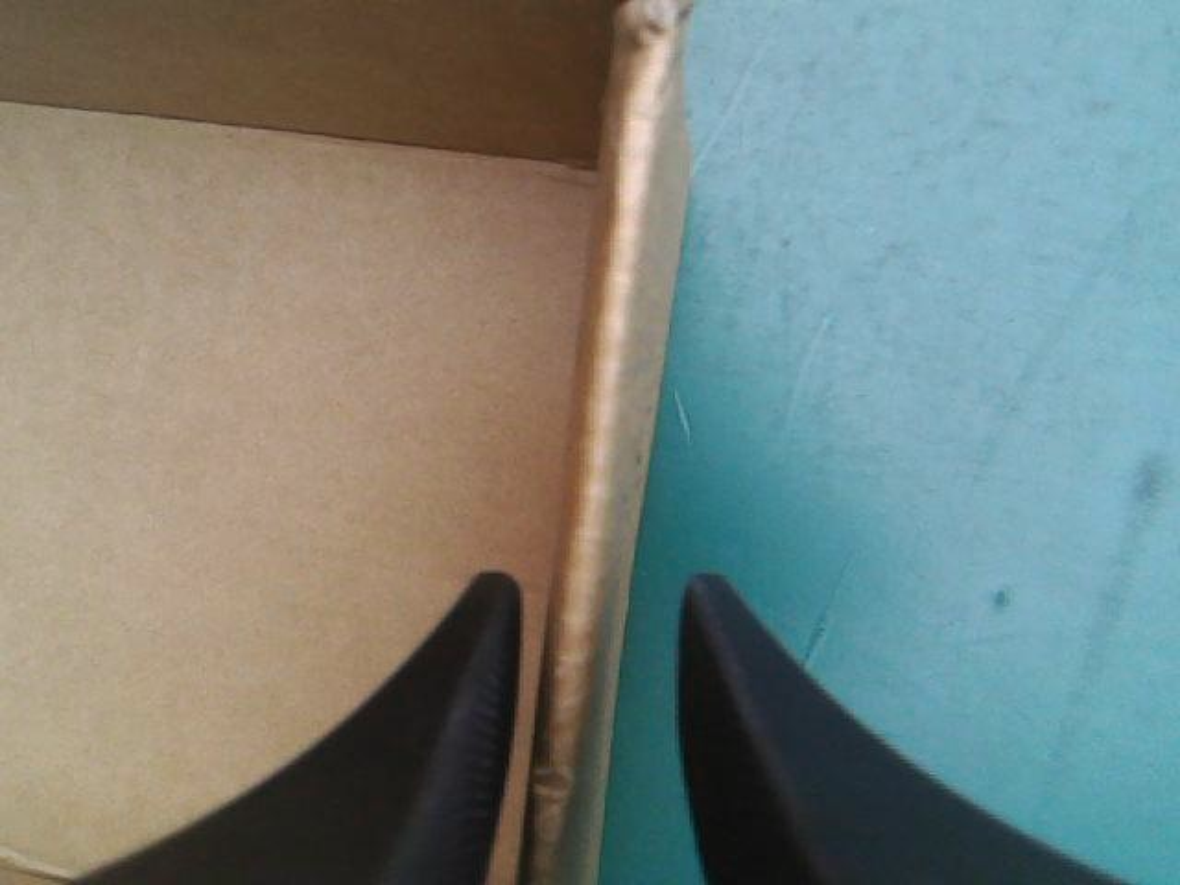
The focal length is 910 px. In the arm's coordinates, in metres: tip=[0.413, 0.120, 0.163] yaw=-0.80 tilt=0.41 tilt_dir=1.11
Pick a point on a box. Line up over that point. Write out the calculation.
Box: at (338, 271)
Going straight down, the gripper lands at: (596, 639)
Offset right in the image ≈ -0.068 m
Offset up in the image ≈ 0.061 m
Image right, in the arm's axes = (cos(yaw), sin(yaw)) = (cos(-0.80), sin(-0.80)) = (0.697, -0.717)
Image up, in the arm's axes = (-sin(yaw), cos(yaw)) = (0.717, 0.697)
Move = offset right * image right + offset up * image up = -0.068 * (0.697, -0.717) + 0.061 * (0.717, 0.697) = (-0.004, 0.091) m
Goal = tip + move = (0.413, 0.120) + (-0.004, 0.091) = (0.409, 0.211) m
Distance to move = sqrt((-0.004)^2 + 0.091^2) = 0.091 m
Lined up before moving (within 0.02 m)? 0.091 >= 0.02, so no
